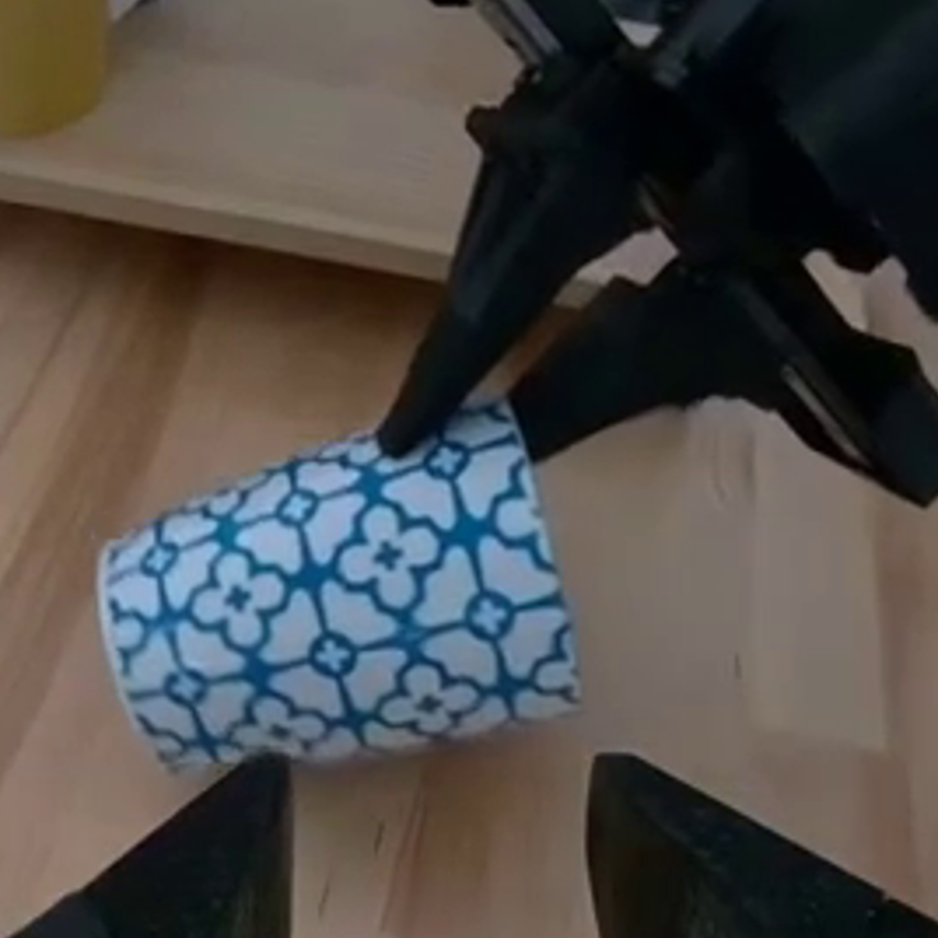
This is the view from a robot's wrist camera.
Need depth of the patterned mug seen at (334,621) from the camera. Around 25.6 cm
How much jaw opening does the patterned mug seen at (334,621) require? Around 7.2 cm
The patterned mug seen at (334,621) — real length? Around 10.6 cm
